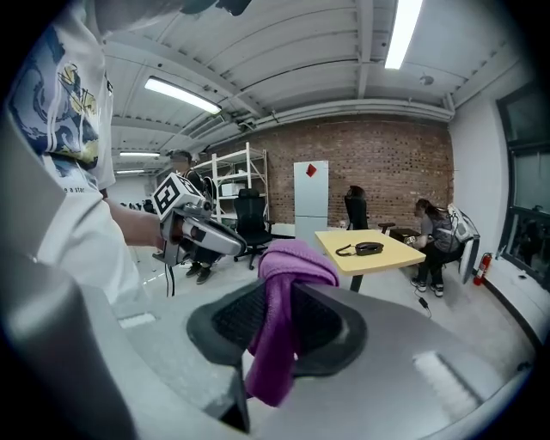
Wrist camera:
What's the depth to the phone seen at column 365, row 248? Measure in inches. It's about 23.8 in away.
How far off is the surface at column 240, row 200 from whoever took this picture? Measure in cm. The camera is 197.8 cm from the surface at column 240, row 200.
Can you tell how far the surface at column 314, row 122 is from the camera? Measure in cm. The surface at column 314, row 122 sits about 205.7 cm away.
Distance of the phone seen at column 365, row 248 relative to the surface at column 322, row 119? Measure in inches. Just about 96.9 in.
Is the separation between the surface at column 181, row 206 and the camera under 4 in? nope
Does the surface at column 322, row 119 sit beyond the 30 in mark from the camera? yep
